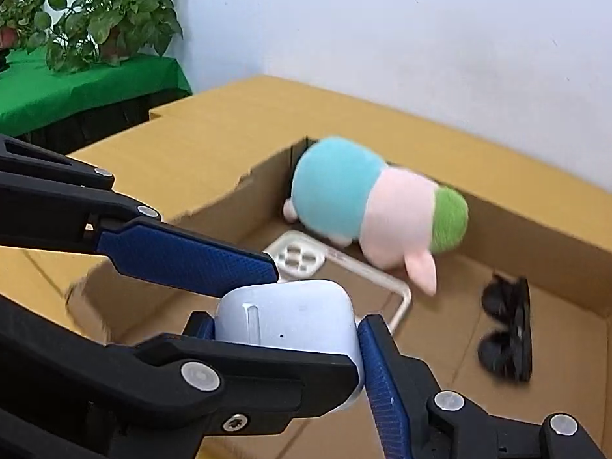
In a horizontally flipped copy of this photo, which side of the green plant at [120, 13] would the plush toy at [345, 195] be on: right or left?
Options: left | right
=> left
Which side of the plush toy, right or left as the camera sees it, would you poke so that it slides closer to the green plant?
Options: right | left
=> right
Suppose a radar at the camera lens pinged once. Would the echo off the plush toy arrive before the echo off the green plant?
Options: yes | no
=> yes
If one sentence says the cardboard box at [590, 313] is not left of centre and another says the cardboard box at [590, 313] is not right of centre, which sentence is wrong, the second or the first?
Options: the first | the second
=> the second
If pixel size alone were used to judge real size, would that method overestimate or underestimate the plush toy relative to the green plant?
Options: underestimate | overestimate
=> overestimate
